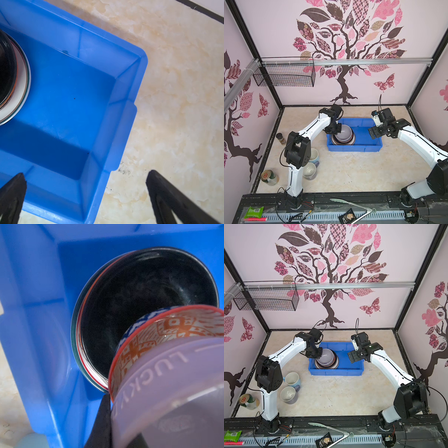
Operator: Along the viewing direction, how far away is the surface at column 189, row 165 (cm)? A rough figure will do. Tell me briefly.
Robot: Looks like 33 cm.
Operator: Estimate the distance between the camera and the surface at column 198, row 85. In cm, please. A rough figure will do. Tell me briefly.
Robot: About 35 cm from the camera.
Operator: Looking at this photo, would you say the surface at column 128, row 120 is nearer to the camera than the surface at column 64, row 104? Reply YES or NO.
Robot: YES
